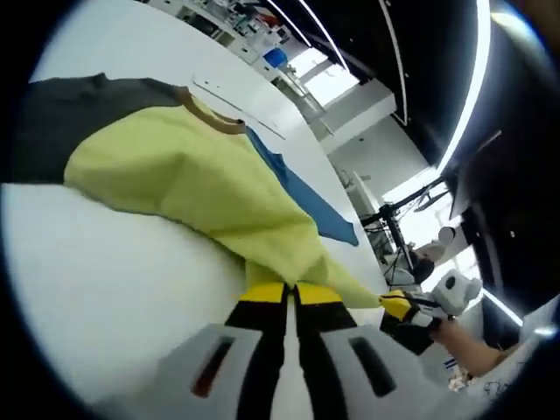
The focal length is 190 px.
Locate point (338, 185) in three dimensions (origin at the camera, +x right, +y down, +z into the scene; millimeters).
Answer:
(206, -82, 744)

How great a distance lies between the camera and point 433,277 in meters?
2.935

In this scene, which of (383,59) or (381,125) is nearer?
(383,59)

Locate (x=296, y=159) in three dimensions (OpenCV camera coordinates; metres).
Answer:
(0.020, -0.115, 0.463)

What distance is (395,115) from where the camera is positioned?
4.264 meters

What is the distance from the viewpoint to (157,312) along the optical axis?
0.083 m

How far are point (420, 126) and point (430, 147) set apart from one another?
0.605 m

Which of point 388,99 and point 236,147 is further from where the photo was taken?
point 388,99

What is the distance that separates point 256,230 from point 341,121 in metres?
4.417

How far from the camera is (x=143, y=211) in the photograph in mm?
109

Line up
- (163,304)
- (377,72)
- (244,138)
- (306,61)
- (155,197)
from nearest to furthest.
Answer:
(163,304)
(155,197)
(244,138)
(377,72)
(306,61)

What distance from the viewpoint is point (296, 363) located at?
14.0cm

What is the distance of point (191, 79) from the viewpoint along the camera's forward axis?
247 mm

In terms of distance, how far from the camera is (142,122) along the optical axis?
0.424ft

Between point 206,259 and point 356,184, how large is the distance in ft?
7.612

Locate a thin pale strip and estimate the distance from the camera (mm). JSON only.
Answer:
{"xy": [236, 102], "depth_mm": 349}

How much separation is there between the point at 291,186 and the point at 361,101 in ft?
14.649

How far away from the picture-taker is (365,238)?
69.9 cm
